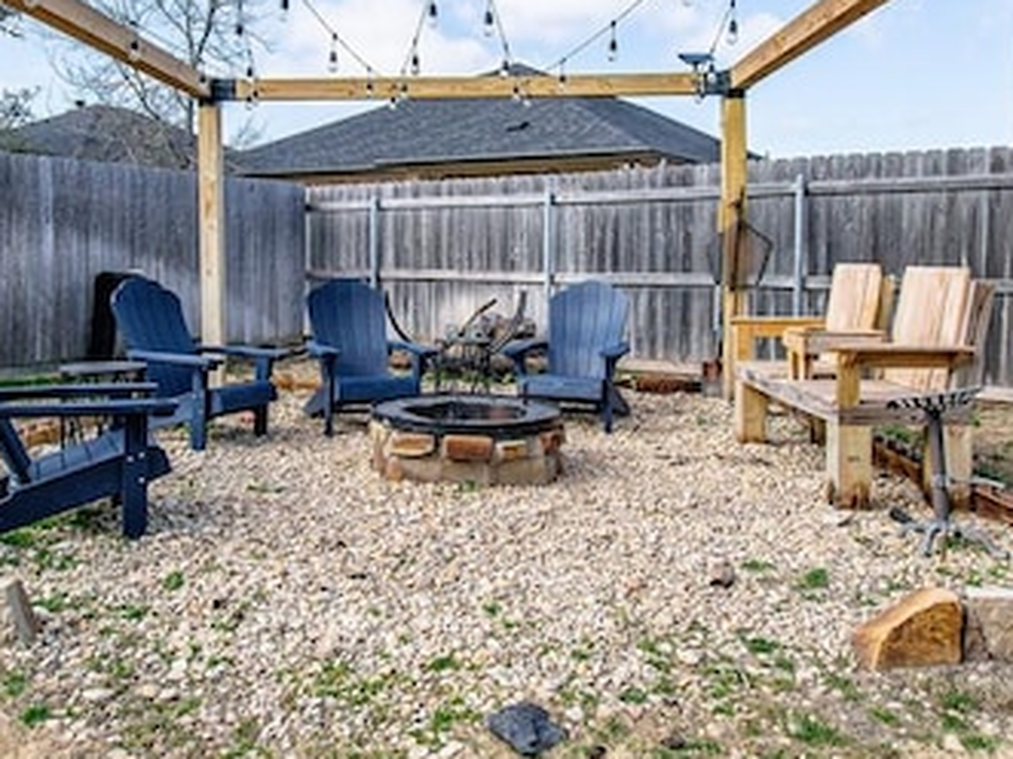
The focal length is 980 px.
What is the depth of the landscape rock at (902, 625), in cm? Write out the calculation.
Edge pixels: (853, 635), (964, 634)
True size: about 26.3 cm
Apparent size = sqrt((964 - 853)^2 + (635 - 634)^2) = 111 px
Distance = focal length * true size / apparent size = 980 * 26.3 / 111 = 232.2 cm
